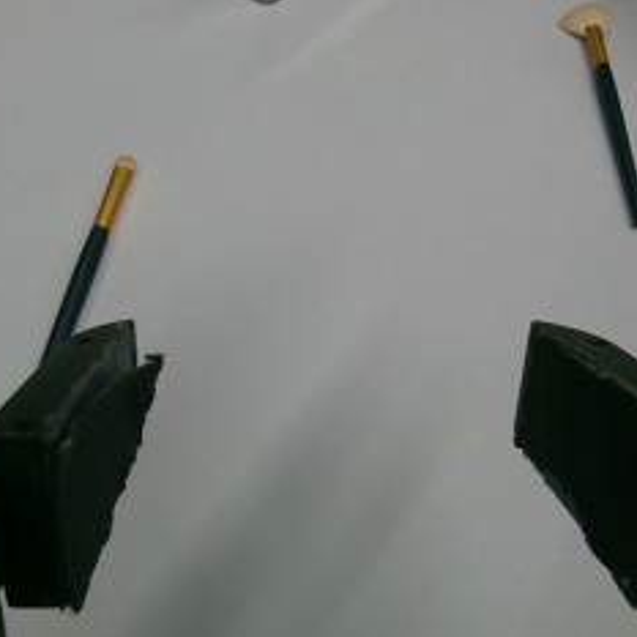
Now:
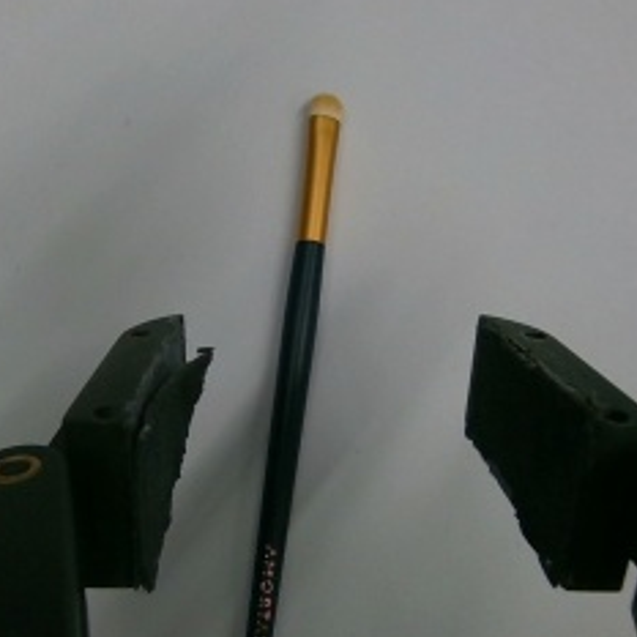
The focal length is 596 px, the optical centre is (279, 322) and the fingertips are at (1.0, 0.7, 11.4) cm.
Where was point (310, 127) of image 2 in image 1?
[113, 171]
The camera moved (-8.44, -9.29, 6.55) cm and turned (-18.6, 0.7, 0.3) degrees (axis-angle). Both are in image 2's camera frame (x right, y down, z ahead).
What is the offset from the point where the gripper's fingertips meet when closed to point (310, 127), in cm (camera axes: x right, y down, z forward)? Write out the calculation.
In image 1: (113, 171)
Lens distortion: small
Corrected for the turn = (113, 171) rotated by (18.6, -0.7, -0.3) degrees = (77, -62)
Shift in x = 77 − 310 = -233 px
Pixels from centre = 77 − 279 = -202 px
Depth = (focal length × move right − pixels from centre × move ahead) ÷ shift = (596 × (-8.44) − (-202) × 6.55) ÷ (-233) = (-5030.24 − (-1323.1)) ÷ (-233) = -3707.14 ÷ (-233) = 15.9 cm
Right of the camera = (x − centre x) × depth ÷ focal length = (310 − 279) × 15.9 ÷ 596 = 0.8 cm
Down from the camera = (y − centre y) × depth ÷ focal length = (127 − 322) × 15.9 ÷ 596 = -5.2 cm
From the fingertips = (right, down, depth) − fingertips = (0.8, -5.2, 15.9) − (1.0, 0.7, 11.4) = (-0.2, -5.9, 4.5) cm
Would closing now pinch that exact spot? no
